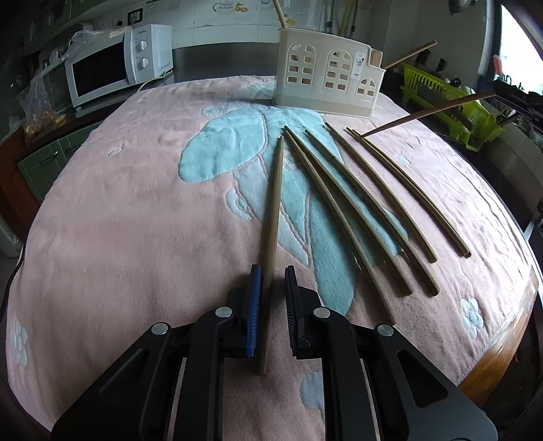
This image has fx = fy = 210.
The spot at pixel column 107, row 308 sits 10 cm from the camera.
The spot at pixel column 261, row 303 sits 11 cm from the camera.
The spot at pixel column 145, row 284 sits 11 cm from the camera.
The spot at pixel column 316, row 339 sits 7 cm from the camera.
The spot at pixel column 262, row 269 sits 13 cm from the camera.
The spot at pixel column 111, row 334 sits 9 cm from the camera.
